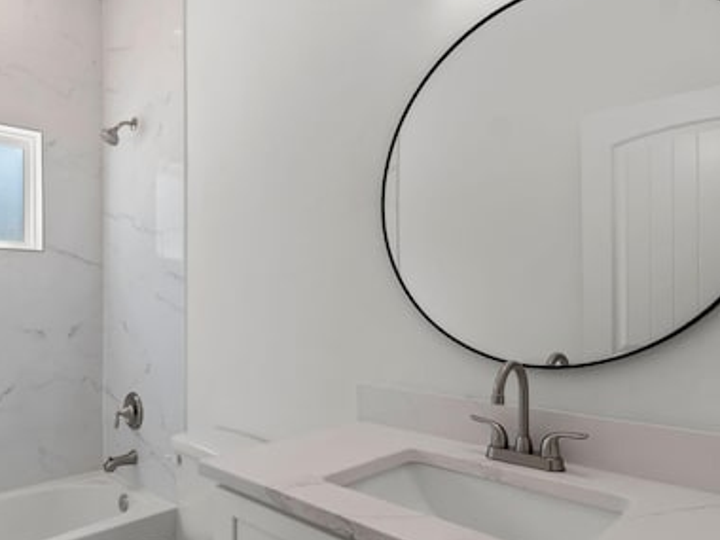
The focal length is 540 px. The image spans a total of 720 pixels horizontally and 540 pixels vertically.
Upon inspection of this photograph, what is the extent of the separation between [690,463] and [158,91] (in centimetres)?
227

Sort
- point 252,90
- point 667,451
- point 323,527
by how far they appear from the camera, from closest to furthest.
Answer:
point 323,527 < point 667,451 < point 252,90

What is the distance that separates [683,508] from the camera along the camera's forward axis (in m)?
0.88

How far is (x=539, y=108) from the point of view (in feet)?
4.06

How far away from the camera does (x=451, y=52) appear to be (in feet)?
4.46

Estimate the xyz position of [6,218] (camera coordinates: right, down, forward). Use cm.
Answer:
(-168, -24, 238)

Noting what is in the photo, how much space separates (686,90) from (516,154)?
31 centimetres

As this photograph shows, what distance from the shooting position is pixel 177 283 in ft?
7.07

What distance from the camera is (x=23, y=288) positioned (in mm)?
2341

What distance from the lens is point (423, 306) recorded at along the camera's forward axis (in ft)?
4.43

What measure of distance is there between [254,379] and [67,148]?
1.64 metres

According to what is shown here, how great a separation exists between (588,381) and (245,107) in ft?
4.59

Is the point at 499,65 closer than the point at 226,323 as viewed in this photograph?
Yes

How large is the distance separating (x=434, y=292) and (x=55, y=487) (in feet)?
6.90

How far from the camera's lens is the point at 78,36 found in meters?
2.61

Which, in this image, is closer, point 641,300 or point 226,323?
point 641,300

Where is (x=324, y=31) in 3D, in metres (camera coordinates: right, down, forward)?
(-0.12, -0.70, 1.65)

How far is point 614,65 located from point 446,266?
514 millimetres

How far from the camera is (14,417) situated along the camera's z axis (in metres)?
2.26

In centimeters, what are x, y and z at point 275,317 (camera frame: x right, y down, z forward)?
(-28, 16, 173)

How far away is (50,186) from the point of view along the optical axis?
246cm

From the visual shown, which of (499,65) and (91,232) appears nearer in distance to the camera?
(499,65)

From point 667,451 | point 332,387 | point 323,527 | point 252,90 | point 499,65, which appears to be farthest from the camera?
point 252,90
